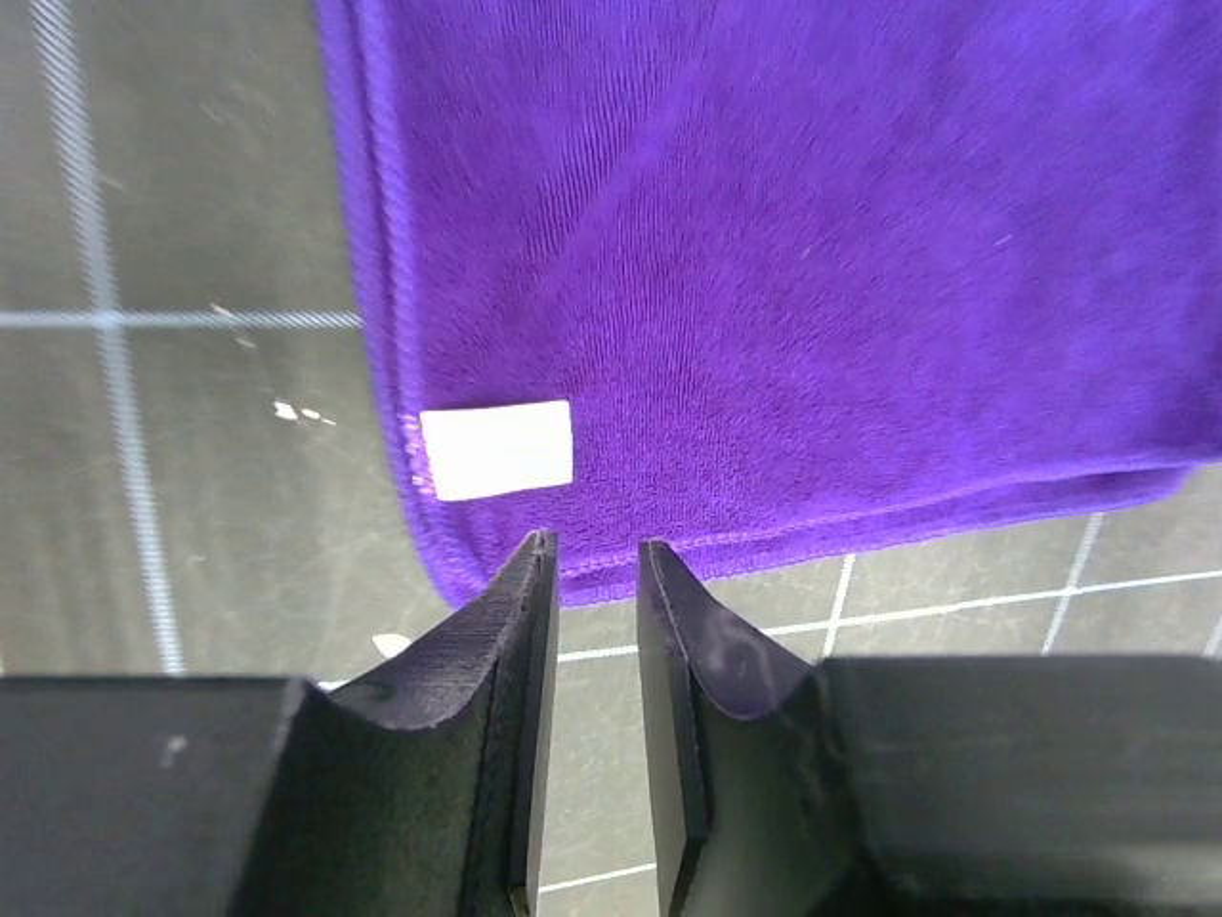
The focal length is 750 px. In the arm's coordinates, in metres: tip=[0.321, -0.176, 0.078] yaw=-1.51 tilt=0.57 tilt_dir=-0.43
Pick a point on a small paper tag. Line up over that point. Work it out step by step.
Small paper tag: at (485, 449)
Spot straight below the gripper: (533, 452)
Offset right in the picture ~ -0.013 m
Offset up in the picture ~ 0.002 m
Picture right, in the arm's axes = (cos(yaw), sin(yaw)) = (cos(-1.51), sin(-1.51)) = (0.061, -0.998)
Picture up, in the arm's axes = (-sin(yaw), cos(yaw)) = (0.998, 0.061)
Move = offset right * picture right + offset up * picture up = -0.013 * (0.061, -0.998) + 0.002 * (0.998, 0.061) = (0.001, 0.013) m
Target = tip + move = (0.321, -0.176) + (0.001, 0.013) = (0.322, -0.163) m
Length of the move = sqrt(0.001**2 + 0.013**2) = 0.013 m
Lined up to begin with (within 0.02 m)? 0.013 < 0.02, so yes
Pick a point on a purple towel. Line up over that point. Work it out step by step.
Purple towel: at (860, 276)
Spot straight below the gripper: (533, 452)
Offset right in the picture ~ 0.096 m
Offset up in the picture ~ 0.043 m
Picture right, in the arm's axes = (cos(yaw), sin(yaw)) = (cos(-1.51), sin(-1.51)) = (0.061, -0.998)
Picture up, in the arm's axes = (-sin(yaw), cos(yaw)) = (0.998, 0.061)
Move = offset right * picture right + offset up * picture up = 0.096 * (0.061, -0.998) + 0.043 * (0.998, 0.061) = (0.049, -0.093) m
Target = tip + move = (0.321, -0.176) + (0.049, -0.093) = (0.370, -0.269) m
Length of the move = sqrt(0.049**2 + (-0.093)**2) = 0.105 m
Lined up to begin with (within 0.02 m)? 0.105 >= 0.02, so no
